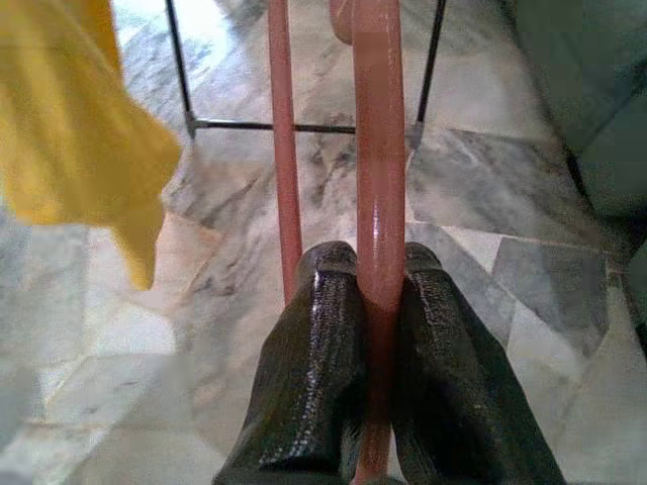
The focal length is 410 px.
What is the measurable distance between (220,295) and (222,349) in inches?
4.27

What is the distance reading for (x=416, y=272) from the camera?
0.246 ft

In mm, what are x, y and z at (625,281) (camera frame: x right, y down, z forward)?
(656, 99, 886)

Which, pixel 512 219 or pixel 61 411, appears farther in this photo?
pixel 512 219

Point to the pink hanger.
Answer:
(378, 152)

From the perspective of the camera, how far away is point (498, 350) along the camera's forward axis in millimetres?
64

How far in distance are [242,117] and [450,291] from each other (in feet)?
3.590

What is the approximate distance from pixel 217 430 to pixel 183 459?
68mm

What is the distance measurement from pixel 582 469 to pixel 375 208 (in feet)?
2.904

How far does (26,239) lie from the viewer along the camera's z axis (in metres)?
0.879

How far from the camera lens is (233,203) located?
37.01 inches

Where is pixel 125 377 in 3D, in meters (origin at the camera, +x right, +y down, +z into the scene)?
(-0.358, 0.258, 0.745)

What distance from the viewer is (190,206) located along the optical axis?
3.061ft

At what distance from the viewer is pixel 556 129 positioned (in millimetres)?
1092

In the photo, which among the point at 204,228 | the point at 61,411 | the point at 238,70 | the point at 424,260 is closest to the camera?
the point at 424,260

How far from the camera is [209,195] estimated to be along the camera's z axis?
0.949m

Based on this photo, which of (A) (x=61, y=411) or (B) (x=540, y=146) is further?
(B) (x=540, y=146)

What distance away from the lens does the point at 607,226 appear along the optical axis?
94.7cm
